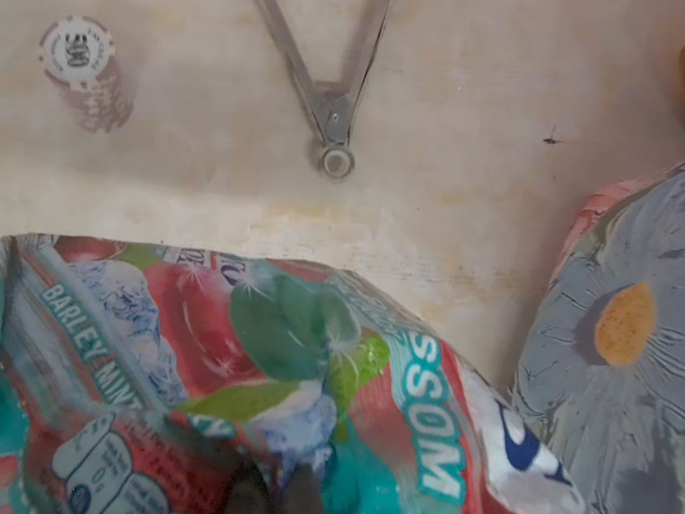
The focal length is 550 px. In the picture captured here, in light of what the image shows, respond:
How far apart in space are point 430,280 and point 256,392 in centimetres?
26.9

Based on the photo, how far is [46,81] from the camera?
1.058 ft

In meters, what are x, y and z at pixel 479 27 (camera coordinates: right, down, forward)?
(0.099, -0.158, 0.400)

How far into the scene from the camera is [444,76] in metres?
0.388

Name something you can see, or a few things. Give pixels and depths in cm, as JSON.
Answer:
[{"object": "teal-red pouch", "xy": [238, 348], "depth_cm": 11.0}]

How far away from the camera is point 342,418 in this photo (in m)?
0.107

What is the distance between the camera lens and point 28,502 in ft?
0.286

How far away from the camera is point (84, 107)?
0.287 m

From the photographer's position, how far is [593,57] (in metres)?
0.417

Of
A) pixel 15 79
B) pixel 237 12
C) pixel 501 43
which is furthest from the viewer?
pixel 501 43

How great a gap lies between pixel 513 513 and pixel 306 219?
252 mm

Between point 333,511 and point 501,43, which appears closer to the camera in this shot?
point 333,511

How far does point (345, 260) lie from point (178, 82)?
0.155 metres

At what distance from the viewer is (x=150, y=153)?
332 millimetres

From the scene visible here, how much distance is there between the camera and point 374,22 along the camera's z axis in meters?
0.367

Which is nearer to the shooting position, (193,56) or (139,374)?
(139,374)

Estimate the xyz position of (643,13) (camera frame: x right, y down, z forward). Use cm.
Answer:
(22.6, -17.6, 43.4)

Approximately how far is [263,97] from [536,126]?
0.192 m
